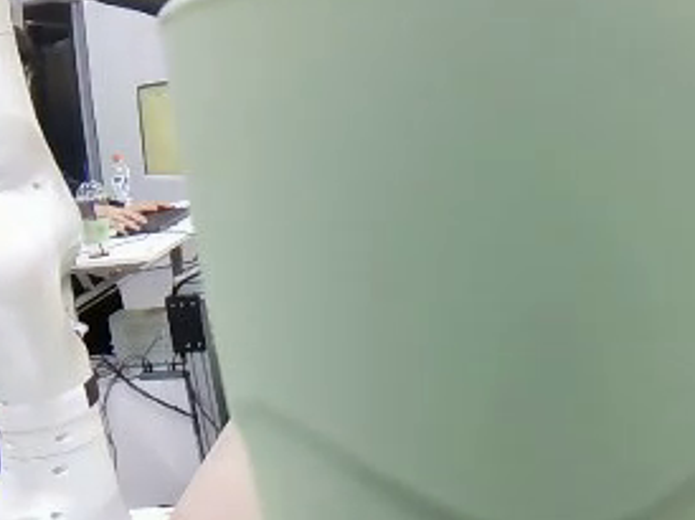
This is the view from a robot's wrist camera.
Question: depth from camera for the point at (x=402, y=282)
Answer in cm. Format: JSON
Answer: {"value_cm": 7.1}

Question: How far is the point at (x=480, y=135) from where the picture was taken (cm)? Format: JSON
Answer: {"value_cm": 6.5}

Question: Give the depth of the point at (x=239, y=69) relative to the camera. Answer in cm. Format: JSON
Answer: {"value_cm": 7.4}

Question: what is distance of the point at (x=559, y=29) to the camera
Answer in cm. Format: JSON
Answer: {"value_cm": 6.2}

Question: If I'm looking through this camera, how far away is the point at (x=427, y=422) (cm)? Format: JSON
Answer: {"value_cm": 7.3}

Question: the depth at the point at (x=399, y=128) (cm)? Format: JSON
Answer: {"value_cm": 6.7}

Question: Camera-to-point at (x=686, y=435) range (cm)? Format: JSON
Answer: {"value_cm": 7.0}

